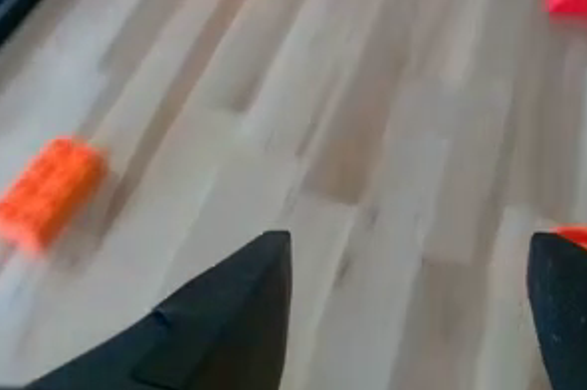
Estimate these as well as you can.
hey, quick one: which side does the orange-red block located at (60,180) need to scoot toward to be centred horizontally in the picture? right
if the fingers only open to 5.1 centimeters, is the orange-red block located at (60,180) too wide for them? no
